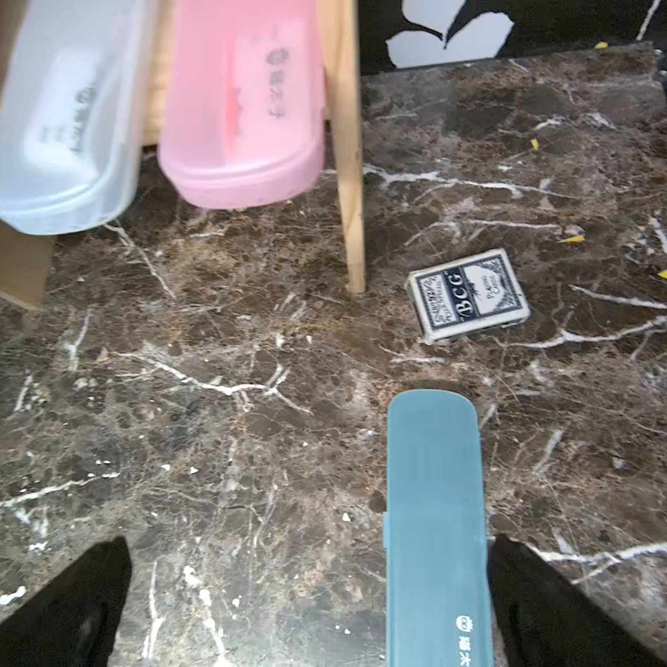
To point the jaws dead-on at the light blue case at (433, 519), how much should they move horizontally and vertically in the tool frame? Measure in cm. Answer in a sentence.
In the gripper's own frame, pointing the fingers straight at the light blue case at (433, 519) calls for a shift of 10.2 centimetres right and 16.3 centimetres down.
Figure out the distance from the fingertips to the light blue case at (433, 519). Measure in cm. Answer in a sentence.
Measured from the fingertips, the light blue case is 24.2 centimetres away.
